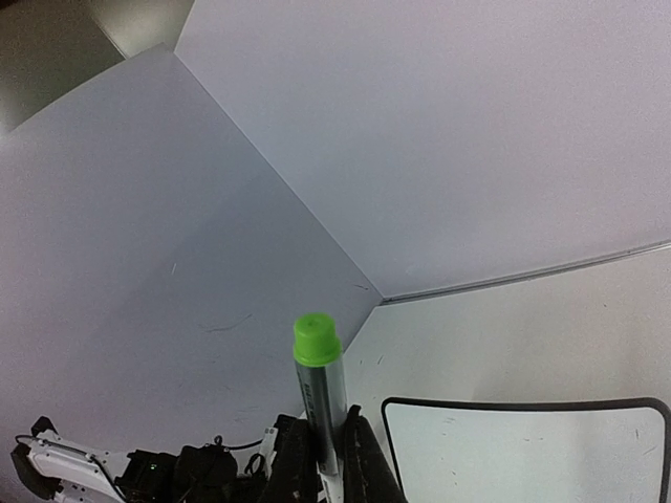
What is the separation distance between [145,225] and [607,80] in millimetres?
896

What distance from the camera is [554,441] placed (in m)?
0.213

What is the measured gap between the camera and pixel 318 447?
87 mm

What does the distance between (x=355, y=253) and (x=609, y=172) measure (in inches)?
26.59

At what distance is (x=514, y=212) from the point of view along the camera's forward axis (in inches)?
23.89

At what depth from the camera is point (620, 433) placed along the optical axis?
0.556 feet

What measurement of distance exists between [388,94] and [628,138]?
416 mm

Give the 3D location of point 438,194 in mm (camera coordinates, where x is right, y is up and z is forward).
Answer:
(221, 117, 691)

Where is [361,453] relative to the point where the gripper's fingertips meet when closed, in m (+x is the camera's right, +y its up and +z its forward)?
(0.005, 0.006, -0.020)

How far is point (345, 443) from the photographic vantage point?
82 millimetres

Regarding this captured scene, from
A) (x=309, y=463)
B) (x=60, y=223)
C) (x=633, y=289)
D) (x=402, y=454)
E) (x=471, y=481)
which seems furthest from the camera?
(x=60, y=223)

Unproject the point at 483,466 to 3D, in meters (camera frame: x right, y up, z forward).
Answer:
(0.143, -0.196, 0.270)

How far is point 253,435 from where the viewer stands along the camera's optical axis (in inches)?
29.78

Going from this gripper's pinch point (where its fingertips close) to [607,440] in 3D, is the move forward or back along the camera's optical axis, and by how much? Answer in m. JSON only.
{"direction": "forward", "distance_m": 0.083}

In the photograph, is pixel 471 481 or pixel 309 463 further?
pixel 471 481

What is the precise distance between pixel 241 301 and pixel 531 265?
0.641 m

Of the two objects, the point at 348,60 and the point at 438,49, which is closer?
the point at 438,49

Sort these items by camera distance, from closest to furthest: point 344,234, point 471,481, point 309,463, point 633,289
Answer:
1. point 309,463
2. point 471,481
3. point 633,289
4. point 344,234

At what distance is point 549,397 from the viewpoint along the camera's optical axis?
408 millimetres

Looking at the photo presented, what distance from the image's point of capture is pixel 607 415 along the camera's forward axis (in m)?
0.179

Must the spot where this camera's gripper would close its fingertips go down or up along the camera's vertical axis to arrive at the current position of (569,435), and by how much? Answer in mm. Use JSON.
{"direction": "down", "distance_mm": 84}

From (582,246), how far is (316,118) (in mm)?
597

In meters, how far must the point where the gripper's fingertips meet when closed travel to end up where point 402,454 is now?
0.308

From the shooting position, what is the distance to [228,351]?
30.54 inches

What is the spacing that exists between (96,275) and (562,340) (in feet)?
2.851

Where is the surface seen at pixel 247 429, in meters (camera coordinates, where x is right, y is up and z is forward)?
(-0.183, -0.406, 0.753)
